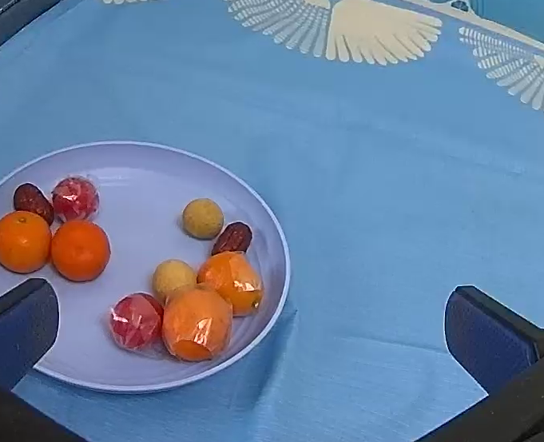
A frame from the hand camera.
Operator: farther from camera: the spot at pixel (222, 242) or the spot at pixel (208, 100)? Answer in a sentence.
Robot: The spot at pixel (208, 100) sits farther back.
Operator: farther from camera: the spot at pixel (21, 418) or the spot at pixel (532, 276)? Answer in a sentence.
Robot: The spot at pixel (532, 276) sits farther back.
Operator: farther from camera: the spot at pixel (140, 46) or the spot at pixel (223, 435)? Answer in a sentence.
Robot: The spot at pixel (140, 46) sits farther back.
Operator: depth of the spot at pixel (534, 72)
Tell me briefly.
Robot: Looks like 648 millimeters.
